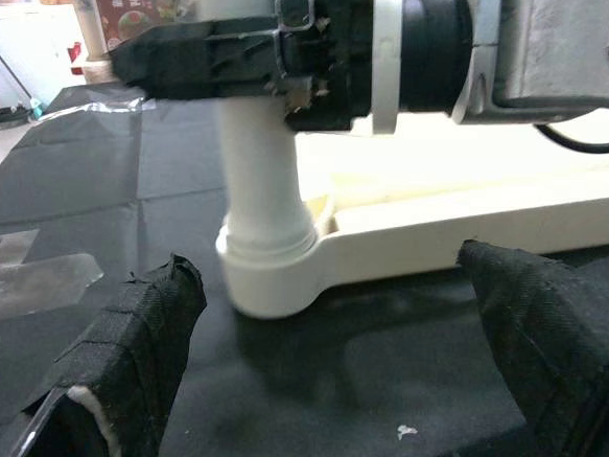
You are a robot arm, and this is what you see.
Input: Say the depth of the point at (x=217, y=94).
a: 325 millimetres
b: 159 millimetres
c: 78 millimetres
Output: b
Input: Can you tell me which is farther away, the point at (x=606, y=32) or the corner socket @ (x=271, y=270)?
a: the corner socket @ (x=271, y=270)
b: the point at (x=606, y=32)
Output: a
Input: Which has the larger distance to the camera, the point at (x=93, y=184) or the point at (x=570, y=64)?
a: the point at (x=93, y=184)
b: the point at (x=570, y=64)
Output: a
Input: What's the camera depth reading for the leg @ (x=255, y=155)?
a: 96 millimetres
b: 194 millimetres
c: 47 millimetres
d: 392 millimetres
Output: b
Input: Measure the straight-line distance from the leg @ (x=255, y=155) to the corner socket @ (x=271, y=270).
a: 96 millimetres
b: 61 millimetres
Output: b
Input: Checking: how far is the point at (x=257, y=209) from my camera right now?
a: 135 millimetres
b: 212 millimetres
c: 333 millimetres
d: 524 millimetres
Output: b
Input: What is the distance between the point at (x=555, y=53) and the point at (x=257, y=209), measured point to point?
a: 68 millimetres
b: 138 millimetres
Output: b
Input: depth check: the point at (x=86, y=96) beyond the point at (x=555, y=53)?
a: Yes
b: No
Output: a
